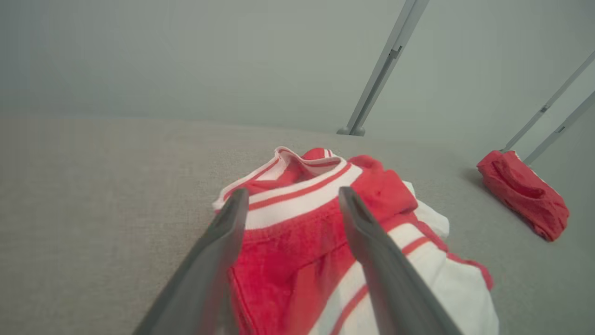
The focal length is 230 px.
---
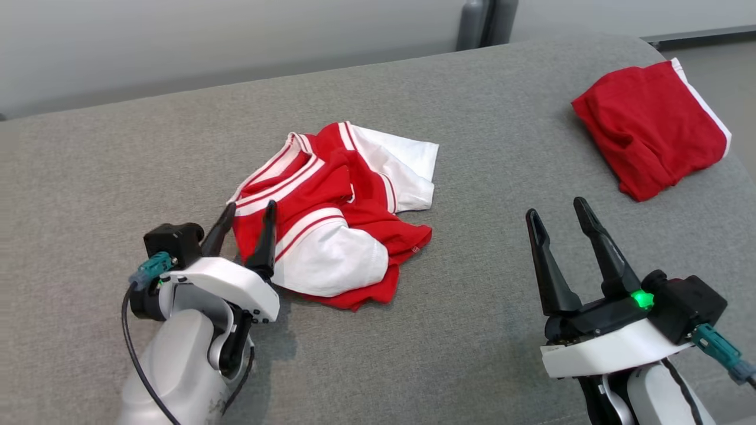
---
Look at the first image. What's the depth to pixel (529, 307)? Roughly 209 mm from the viewpoint.
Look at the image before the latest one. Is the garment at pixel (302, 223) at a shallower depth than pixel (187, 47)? yes
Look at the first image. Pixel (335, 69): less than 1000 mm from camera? yes
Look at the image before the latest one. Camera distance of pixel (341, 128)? Roughly 748 mm.
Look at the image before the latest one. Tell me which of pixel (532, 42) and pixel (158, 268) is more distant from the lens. Pixel (532, 42) is the more distant one.
